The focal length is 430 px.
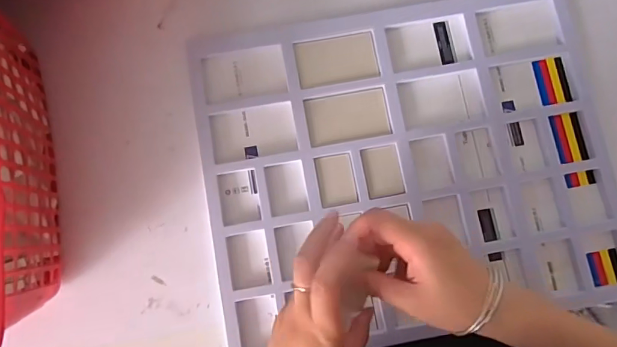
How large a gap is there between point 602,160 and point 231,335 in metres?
0.427

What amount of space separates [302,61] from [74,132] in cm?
25.8

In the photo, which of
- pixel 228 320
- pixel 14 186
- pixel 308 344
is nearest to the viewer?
pixel 308 344

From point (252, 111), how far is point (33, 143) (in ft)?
0.703

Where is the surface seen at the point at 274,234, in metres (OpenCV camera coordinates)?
(-0.035, 0.063, 0.454)

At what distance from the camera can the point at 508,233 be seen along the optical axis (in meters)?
0.455

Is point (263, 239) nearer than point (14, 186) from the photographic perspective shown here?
No

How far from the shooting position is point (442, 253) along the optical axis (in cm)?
32.2

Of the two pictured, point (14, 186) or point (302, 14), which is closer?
point (14, 186)

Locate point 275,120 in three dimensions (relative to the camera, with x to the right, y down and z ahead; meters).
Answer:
(-0.036, -0.058, 0.470)

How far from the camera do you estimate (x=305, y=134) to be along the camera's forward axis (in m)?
0.464

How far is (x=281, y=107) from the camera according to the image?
47.0 cm

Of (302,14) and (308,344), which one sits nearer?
(308,344)

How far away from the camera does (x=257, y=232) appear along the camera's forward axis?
1.512 ft

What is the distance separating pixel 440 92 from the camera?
480 millimetres

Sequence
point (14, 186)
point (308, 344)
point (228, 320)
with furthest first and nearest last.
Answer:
point (228, 320), point (14, 186), point (308, 344)

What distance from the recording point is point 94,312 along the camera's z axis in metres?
0.457

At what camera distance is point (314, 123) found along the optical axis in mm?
469

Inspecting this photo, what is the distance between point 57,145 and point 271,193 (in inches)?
9.15

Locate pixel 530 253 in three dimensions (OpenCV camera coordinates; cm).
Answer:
(22.8, 8.2, 44.8)

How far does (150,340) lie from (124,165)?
185mm

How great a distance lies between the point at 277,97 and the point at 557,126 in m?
0.309

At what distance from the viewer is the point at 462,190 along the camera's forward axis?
1.500ft
